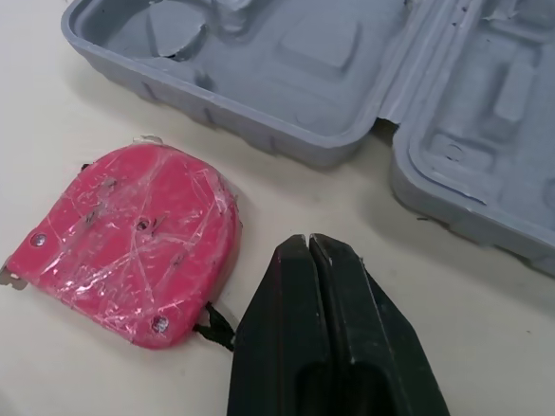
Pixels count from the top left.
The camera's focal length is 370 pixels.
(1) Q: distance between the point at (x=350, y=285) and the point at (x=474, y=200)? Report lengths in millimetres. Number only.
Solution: 53
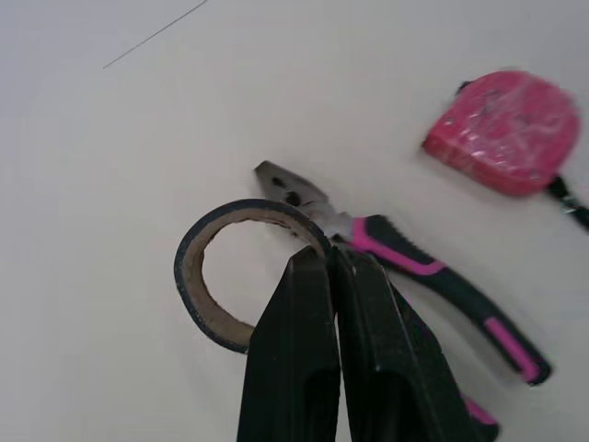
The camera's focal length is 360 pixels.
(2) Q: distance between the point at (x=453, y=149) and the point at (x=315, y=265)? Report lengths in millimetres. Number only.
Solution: 128
